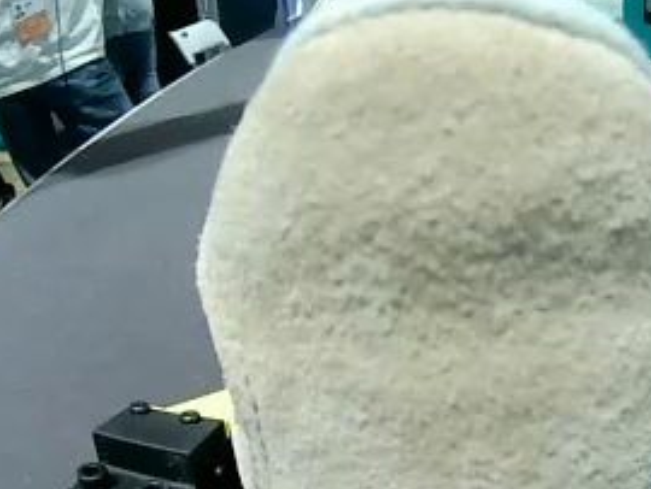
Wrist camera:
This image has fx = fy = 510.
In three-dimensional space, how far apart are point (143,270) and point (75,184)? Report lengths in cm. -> Around 19.5 centimeters, point to point.
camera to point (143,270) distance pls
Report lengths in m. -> Close to 0.254 meters.
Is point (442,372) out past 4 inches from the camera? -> no
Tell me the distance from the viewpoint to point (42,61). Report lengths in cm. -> Approximately 110.1 centimeters.
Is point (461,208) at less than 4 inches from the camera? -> yes
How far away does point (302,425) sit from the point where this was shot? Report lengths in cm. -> About 6.0 centimeters from the camera.
